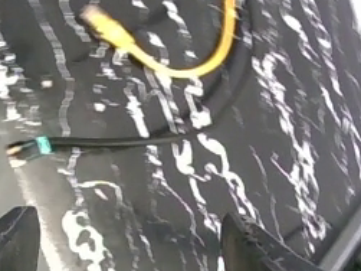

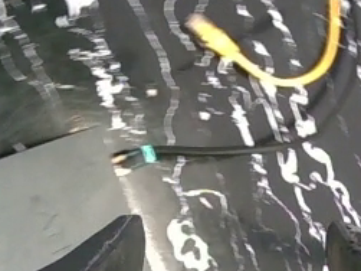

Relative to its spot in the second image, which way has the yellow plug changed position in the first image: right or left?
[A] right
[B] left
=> [B] left
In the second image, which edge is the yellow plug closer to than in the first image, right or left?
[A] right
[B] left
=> [A] right
